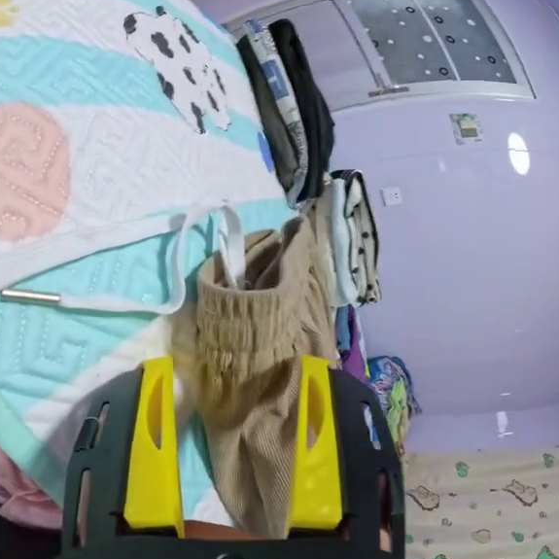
depth at the spot at (347, 549): 0.04 m
depth of the spot at (277, 218): 0.50 m
camera range to the spot at (370, 322): 1.94 m
further back: the spot at (146, 305) or the spot at (471, 258): The spot at (471, 258)
the spot at (427, 201) depth from viewpoint: 1.64 m
